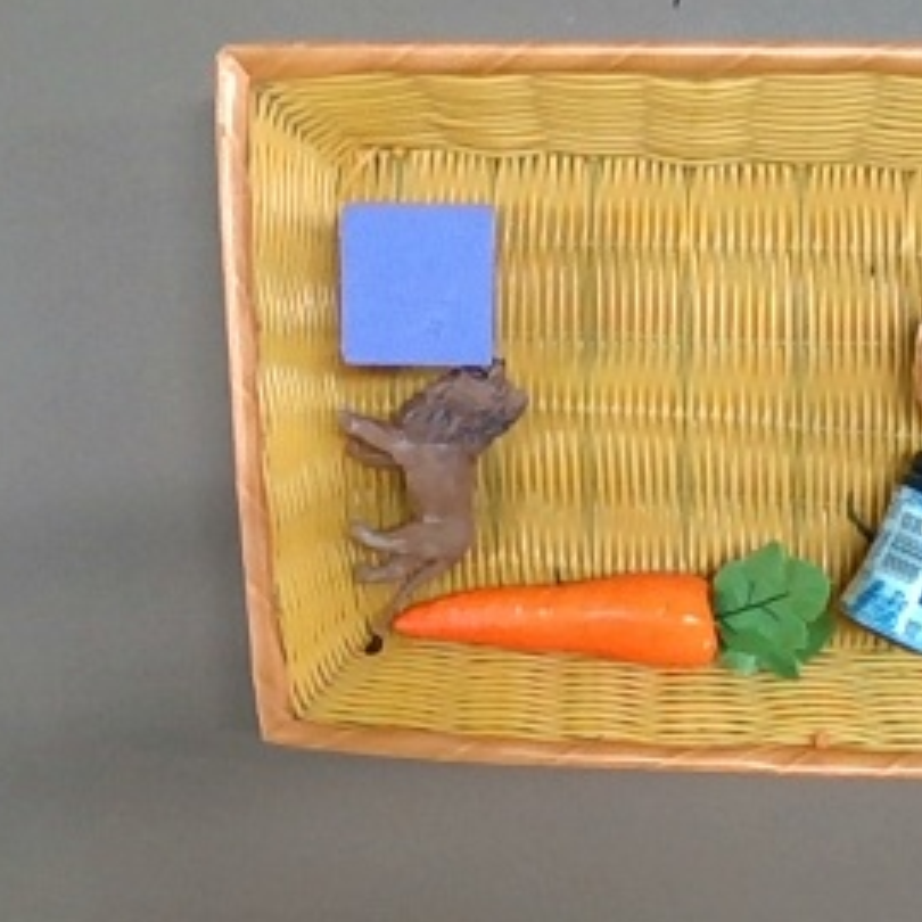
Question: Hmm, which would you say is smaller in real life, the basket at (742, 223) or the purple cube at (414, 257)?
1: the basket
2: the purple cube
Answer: 2: the purple cube

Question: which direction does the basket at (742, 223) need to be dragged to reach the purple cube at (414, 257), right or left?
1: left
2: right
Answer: 1: left

